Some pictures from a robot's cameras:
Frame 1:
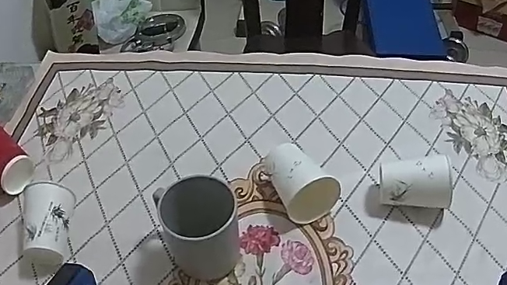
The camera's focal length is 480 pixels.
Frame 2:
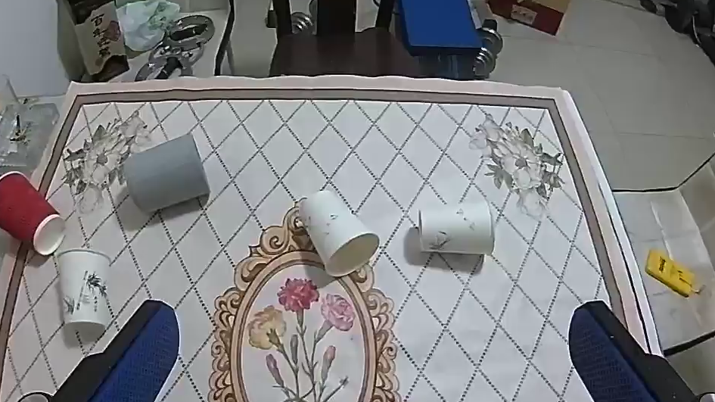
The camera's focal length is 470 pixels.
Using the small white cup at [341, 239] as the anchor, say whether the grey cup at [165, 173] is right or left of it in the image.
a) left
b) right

a

